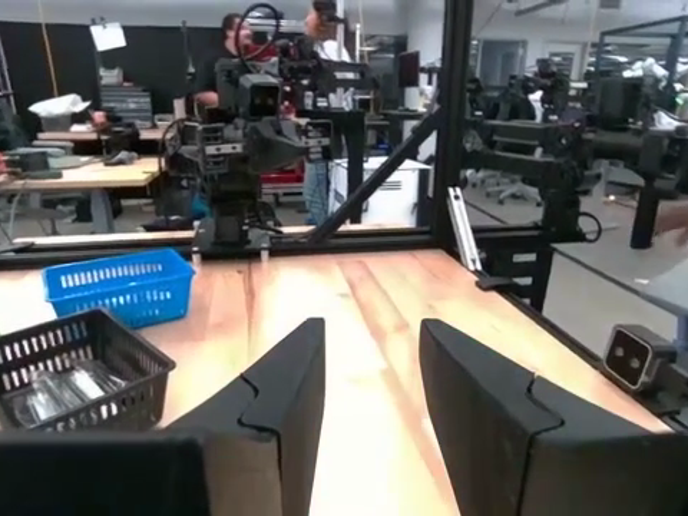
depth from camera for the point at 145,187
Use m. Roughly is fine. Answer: I'd estimate 2.07 metres.
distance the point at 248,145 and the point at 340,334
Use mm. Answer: Roughly 252 millimetres.
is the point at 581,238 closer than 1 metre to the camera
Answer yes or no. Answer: yes
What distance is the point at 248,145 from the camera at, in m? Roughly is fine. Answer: Looks like 0.56 metres.
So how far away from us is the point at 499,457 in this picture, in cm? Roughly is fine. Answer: Estimated at 7 centimetres.
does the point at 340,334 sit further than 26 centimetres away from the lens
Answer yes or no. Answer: yes
